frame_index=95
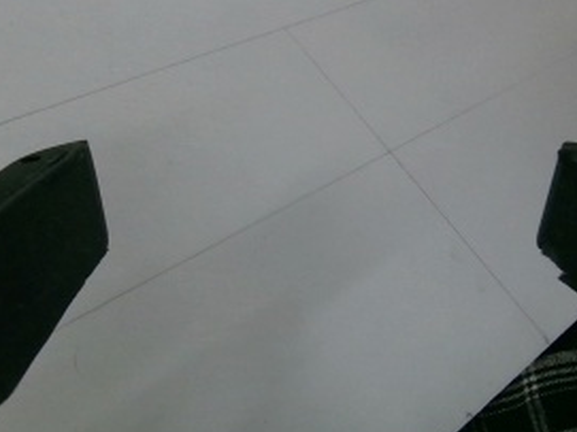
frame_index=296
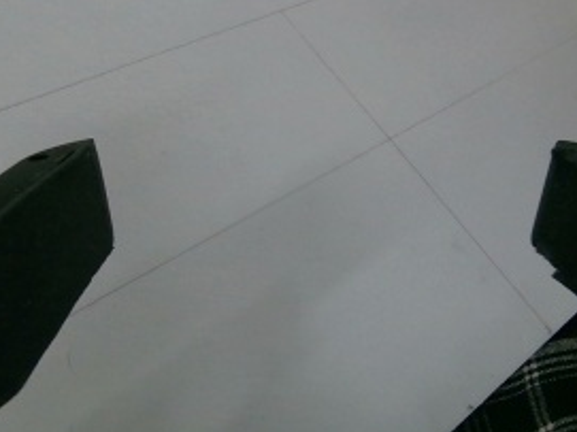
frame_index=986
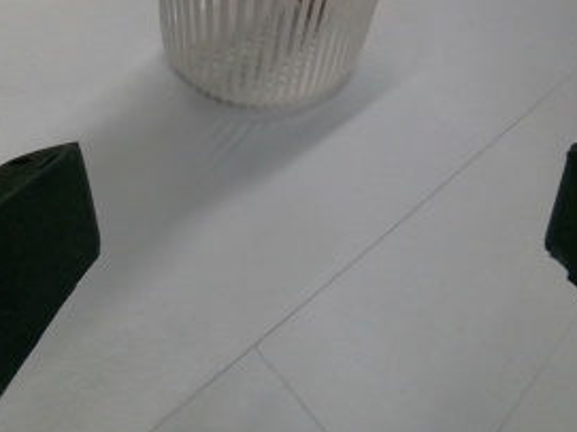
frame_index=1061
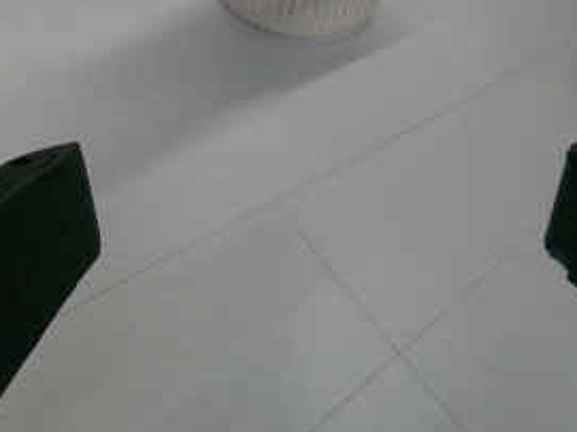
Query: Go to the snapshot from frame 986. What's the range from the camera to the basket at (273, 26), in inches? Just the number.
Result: 8.3
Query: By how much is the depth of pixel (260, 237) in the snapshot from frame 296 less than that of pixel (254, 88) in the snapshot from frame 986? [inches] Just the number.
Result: 2.5
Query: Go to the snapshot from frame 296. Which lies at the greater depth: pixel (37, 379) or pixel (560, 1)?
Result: pixel (560, 1)
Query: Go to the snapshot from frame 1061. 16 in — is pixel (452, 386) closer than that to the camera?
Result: Yep
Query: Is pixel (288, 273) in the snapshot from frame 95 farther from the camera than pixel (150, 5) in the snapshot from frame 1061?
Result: Nope
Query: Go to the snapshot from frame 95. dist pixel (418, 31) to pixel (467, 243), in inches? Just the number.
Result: 5.4
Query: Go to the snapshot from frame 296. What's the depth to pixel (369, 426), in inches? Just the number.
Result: 6.4
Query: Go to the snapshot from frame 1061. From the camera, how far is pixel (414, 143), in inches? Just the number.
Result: 11.0
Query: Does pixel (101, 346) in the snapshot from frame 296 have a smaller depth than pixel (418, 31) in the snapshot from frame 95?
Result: Yep
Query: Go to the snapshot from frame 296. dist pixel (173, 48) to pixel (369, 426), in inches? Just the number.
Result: 7.2
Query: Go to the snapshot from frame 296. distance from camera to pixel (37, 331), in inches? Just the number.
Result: 2.9
